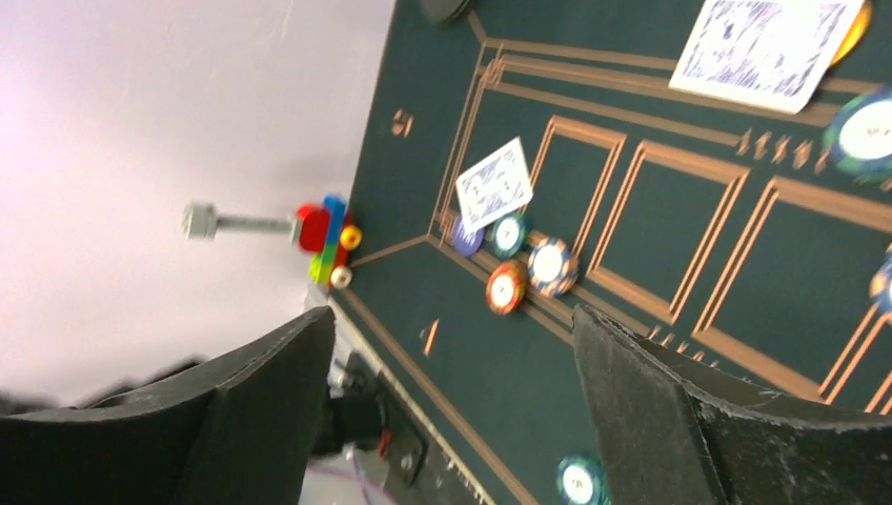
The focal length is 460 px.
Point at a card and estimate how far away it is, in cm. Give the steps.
Position in the image: (763, 44)
Opposite edges: (693, 28), (831, 58)
Apparent size = √((831 - 693)² + (58 - 28)²) = 141 px
Actual size ≈ 8.5 cm
Distance = focal length × actual size / apparent size = 460 × 8.5 / 141 = 27.7 cm
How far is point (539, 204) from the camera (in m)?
0.41
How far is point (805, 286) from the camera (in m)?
0.26
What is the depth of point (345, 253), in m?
0.67
